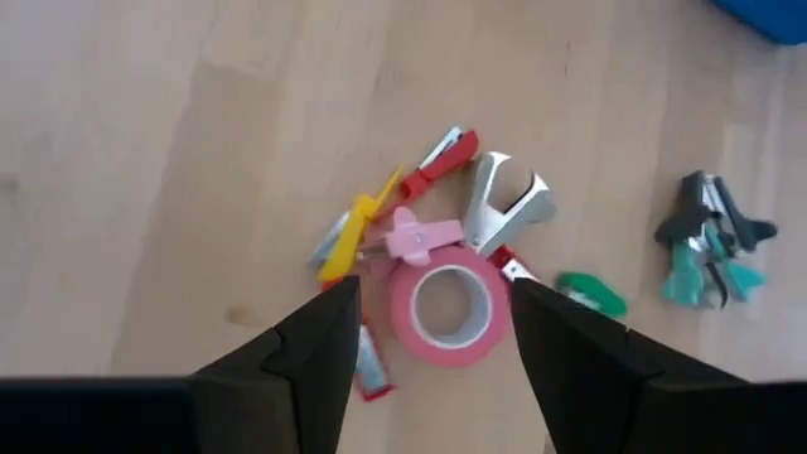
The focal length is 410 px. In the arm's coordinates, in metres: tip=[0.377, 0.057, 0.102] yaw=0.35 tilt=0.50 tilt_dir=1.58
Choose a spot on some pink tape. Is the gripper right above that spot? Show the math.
Pink tape: at (440, 313)
Where the gripper would land: (388, 284)
Error right in the image ≈ 0.032 m
Error up in the image ≈ -0.016 m
Image right, in the arm's axes = (cos(yaw), sin(yaw)) = (cos(0.35), sin(0.35)) = (0.939, 0.343)
Image up, in the arm's axes = (-sin(yaw), cos(yaw)) = (-0.343, 0.939)
Move = error right × image right + error up × image up = 0.032 × (0.939, 0.343) + (-0.016) × (-0.343, 0.939) = (0.036, -0.004) m
New position = tip + move = (0.377, 0.057) + (0.036, -0.004) = (0.413, 0.053) m
Distance to move = √(0.036² + (-0.004)²) = 0.036 m
Lined up (within 0.02 m)? 0.036 ≥ 0.02, so no
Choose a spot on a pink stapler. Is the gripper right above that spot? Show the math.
Pink stapler: at (416, 240)
Where the gripper would land: (388, 284)
Error right in the image ≈ 0.010 m
Error up in the image ≈ 0.021 m
Image right, in the arm's axes = (cos(yaw), sin(yaw)) = (cos(0.35), sin(0.35)) = (0.939, 0.343)
Image up, in the arm's axes = (-sin(yaw), cos(yaw)) = (-0.343, 0.939)
Move = error right × image right + error up × image up = 0.010 × (0.939, 0.343) + 0.021 × (-0.343, 0.939) = (0.002, 0.023) m
New position = tip + move = (0.377, 0.057) + (0.002, 0.023) = (0.379, 0.080) m
Distance to move = √(0.002² + 0.023²) = 0.023 m
Lined up (within 0.02 m)? 0.023 ≥ 0.02, so no
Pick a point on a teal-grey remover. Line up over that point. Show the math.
Teal-grey remover: at (710, 237)
Where the gripper would land: (388, 284)
Error right in the image ≈ 0.195 m
Error up in the image ≈ 0.027 m
Image right, in the arm's axes = (cos(yaw), sin(yaw)) = (cos(0.35), sin(0.35)) = (0.939, 0.343)
Image up, in the arm's axes = (-sin(yaw), cos(yaw)) = (-0.343, 0.939)
Move = error right × image right + error up × image up = 0.195 × (0.939, 0.343) + 0.027 × (-0.343, 0.939) = (0.174, 0.092) m
New position = tip + move = (0.377, 0.057) + (0.174, 0.092) = (0.551, 0.149) m
Distance to move = √(0.174² + 0.092²) = 0.197 m
Lined up to begin with (within 0.02 m)? 0.197 ≥ 0.02, so no
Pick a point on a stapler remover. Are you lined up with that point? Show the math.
Stapler remover: at (492, 222)
Where the gripper would land: (388, 284)
Error right in the image ≈ 0.056 m
Error up in the image ≈ 0.033 m
Image right, in the arm's axes = (cos(yaw), sin(yaw)) = (cos(0.35), sin(0.35)) = (0.939, 0.343)
Image up, in the arm's axes = (-sin(yaw), cos(yaw)) = (-0.343, 0.939)
Move = error right × image right + error up × image up = 0.056 × (0.939, 0.343) + 0.033 × (-0.343, 0.939) = (0.041, 0.050) m
New position = tip + move = (0.377, 0.057) + (0.041, 0.050) = (0.418, 0.107) m
Distance to move = √(0.041² + 0.050²) = 0.065 m
Lined up (within 0.02 m)? 0.065 ≥ 0.02, so no
